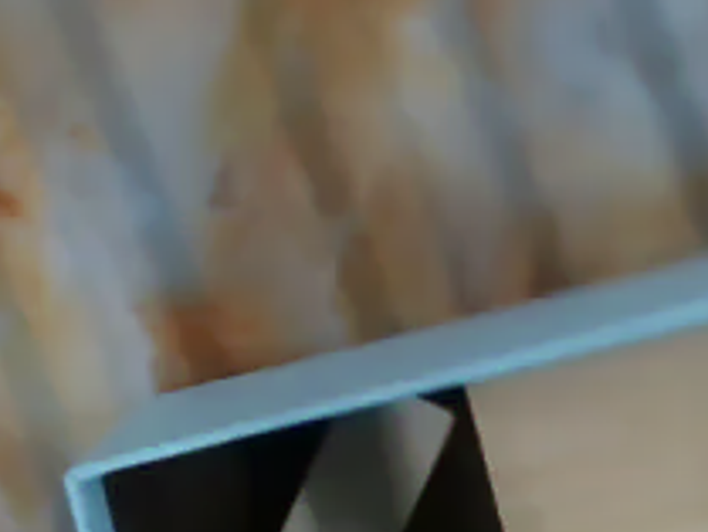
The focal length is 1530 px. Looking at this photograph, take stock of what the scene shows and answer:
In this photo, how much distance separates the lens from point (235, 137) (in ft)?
1.107

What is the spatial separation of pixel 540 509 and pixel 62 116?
0.451 ft

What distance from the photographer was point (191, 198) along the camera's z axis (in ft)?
1.112

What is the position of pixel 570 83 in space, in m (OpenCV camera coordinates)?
(0.048, -0.040, 0.334)

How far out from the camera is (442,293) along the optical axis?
0.339m

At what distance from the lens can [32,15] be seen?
1.103 feet

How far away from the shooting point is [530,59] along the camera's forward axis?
13.14 inches

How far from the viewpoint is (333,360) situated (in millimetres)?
326

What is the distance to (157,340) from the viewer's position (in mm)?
342

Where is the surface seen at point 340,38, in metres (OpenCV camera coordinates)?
(-0.003, -0.050, 0.335)

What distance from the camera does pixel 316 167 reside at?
0.337 meters

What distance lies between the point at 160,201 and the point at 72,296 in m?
0.029

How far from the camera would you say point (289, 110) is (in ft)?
1.104

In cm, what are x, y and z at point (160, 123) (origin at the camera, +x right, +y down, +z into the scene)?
(-4.3, -3.1, 33.8)
